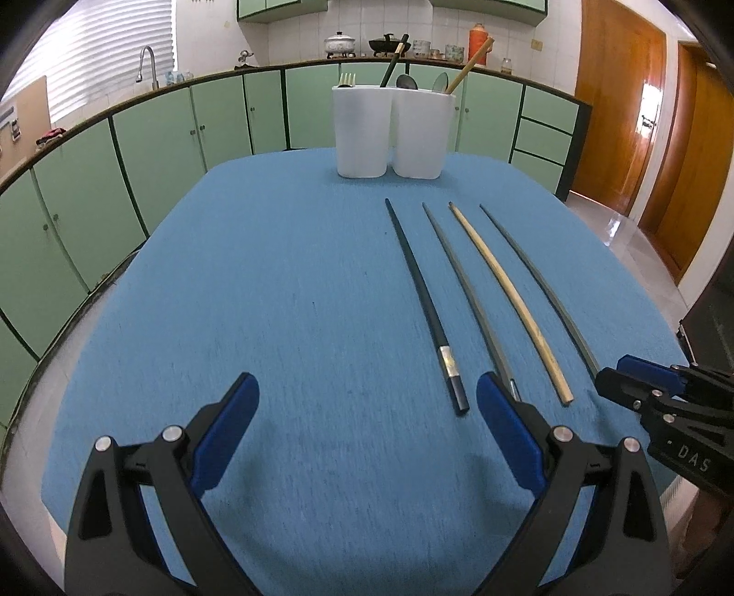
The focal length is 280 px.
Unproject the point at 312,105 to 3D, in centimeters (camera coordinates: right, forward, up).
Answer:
(-41.6, 169.1, 144.1)

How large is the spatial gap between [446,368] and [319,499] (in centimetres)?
9.6

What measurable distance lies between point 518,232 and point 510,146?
166.7 centimetres

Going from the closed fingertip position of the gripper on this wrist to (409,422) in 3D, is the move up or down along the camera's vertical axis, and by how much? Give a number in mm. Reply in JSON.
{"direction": "down", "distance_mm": 27}

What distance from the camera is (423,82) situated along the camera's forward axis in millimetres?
1354

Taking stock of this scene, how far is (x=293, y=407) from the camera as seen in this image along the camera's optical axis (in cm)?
13.7

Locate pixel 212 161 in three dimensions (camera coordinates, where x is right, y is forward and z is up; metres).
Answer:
(-0.915, 1.322, 0.819)

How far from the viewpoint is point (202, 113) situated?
1.093 meters

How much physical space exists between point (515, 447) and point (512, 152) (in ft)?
6.337

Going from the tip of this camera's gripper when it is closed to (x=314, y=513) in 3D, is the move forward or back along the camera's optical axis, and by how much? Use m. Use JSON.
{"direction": "back", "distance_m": 0.032}

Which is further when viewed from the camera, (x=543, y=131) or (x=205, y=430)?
(x=543, y=131)

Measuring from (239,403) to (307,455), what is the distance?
48 millimetres

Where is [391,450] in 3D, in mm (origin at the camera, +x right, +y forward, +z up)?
(11, 123, -73)

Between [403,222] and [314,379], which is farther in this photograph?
[403,222]

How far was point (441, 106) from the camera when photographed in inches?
10.72

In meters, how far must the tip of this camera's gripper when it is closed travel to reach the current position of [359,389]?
0.021

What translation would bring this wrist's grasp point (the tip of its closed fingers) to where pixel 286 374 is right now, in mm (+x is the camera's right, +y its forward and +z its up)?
(-46, 21, -7)

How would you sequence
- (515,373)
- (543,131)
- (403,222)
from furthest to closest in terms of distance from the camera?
(543,131) → (403,222) → (515,373)

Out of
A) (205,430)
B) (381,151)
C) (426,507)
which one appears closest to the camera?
(205,430)

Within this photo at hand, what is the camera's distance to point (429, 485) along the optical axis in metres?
0.109

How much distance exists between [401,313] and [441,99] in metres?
0.269

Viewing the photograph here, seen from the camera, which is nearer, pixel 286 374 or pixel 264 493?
pixel 264 493

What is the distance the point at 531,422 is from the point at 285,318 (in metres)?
0.154

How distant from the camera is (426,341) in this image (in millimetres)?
170

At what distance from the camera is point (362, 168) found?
337 millimetres

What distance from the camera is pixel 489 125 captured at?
1406mm

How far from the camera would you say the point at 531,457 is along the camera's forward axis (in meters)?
0.064
